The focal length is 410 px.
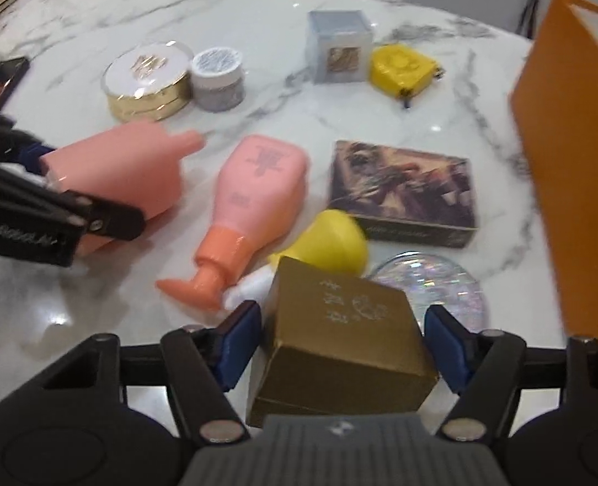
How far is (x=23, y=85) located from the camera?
12.82 inches

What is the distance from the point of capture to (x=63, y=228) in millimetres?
139

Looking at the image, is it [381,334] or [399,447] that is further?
[381,334]

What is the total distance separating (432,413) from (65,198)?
184mm

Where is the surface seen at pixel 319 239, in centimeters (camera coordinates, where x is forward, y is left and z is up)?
(20.2, -1.0, 0.2)

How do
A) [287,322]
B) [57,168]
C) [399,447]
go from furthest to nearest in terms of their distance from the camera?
[57,168] → [287,322] → [399,447]

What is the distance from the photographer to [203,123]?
0.950 ft

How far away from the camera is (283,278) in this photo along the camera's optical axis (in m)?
0.133

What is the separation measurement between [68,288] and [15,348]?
52 millimetres

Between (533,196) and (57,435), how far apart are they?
0.298 meters

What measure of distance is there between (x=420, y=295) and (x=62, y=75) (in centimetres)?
36.9

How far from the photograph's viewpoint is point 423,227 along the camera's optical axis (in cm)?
22.1

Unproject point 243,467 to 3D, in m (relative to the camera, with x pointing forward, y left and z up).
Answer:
(0.051, 0.008, -0.031)

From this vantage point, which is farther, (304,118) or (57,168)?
(304,118)

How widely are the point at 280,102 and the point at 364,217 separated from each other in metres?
0.135

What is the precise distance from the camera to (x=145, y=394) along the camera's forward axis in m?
0.187

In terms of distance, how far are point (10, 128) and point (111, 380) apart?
0.193 meters

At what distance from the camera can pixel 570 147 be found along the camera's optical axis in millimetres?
213

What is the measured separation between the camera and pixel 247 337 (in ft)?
0.399

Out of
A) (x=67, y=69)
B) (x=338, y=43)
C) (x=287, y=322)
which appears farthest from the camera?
(x=67, y=69)

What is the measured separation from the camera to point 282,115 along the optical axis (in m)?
0.295

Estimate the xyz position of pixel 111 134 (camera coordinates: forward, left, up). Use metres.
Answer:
(0.207, 0.105, 0.058)
